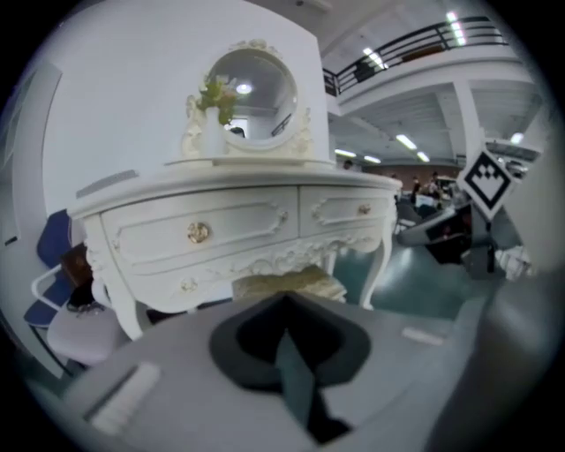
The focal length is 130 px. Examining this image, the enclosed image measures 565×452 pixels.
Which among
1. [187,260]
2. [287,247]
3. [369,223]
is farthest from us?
[369,223]

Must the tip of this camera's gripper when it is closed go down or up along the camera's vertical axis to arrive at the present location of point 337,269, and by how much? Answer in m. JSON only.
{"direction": "down", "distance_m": 0.339}

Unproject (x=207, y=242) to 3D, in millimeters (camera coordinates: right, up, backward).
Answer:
(-128, -27, -206)

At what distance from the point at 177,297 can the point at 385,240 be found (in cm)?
69.5

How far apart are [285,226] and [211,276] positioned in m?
0.177

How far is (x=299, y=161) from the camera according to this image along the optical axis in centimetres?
54.0

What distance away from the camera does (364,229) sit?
1.214 feet

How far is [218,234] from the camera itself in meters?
0.214

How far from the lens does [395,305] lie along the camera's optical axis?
2.316ft

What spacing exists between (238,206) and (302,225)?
0.145 metres

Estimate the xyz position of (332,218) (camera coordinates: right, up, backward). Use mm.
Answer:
(124, 20, -322)

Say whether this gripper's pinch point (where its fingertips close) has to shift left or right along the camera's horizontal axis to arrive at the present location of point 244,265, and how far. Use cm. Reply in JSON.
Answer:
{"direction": "left", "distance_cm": 8.3}

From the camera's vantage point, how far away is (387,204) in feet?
1.296

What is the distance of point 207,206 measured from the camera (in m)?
0.194

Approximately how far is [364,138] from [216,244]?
5.100 metres

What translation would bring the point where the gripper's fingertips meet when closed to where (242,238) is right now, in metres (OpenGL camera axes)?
(-0.083, 0.031, -0.129)

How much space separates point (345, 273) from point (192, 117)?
4.720 ft

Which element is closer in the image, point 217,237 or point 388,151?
point 217,237

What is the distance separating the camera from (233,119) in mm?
467

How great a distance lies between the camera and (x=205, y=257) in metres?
0.210

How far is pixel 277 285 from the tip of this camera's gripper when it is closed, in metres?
0.321

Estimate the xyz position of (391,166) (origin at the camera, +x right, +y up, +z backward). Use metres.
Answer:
(5.175, 2.876, -4.973)

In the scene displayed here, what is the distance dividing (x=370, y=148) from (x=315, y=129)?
18.362ft

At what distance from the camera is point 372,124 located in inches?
106.68

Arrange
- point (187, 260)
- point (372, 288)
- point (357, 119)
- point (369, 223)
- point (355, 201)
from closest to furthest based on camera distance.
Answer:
point (187, 260) < point (355, 201) < point (369, 223) < point (372, 288) < point (357, 119)

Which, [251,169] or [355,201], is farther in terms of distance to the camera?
[355,201]

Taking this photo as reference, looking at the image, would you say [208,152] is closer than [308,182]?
No
